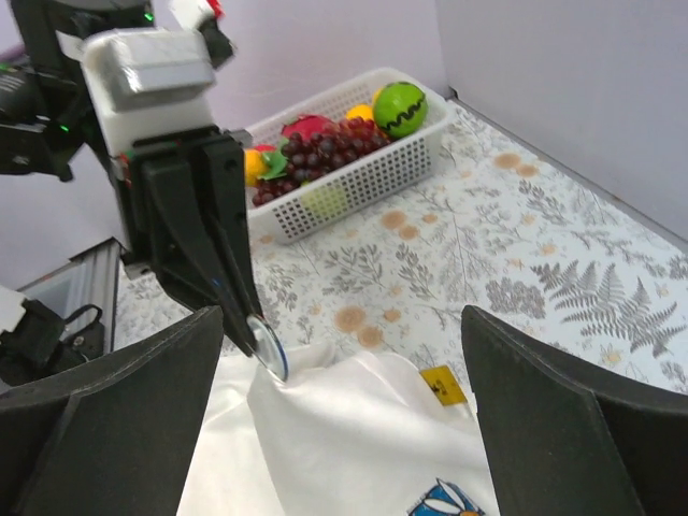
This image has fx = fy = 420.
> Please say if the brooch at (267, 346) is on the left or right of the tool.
Left.
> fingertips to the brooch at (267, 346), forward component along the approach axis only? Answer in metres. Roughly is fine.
0.04m.
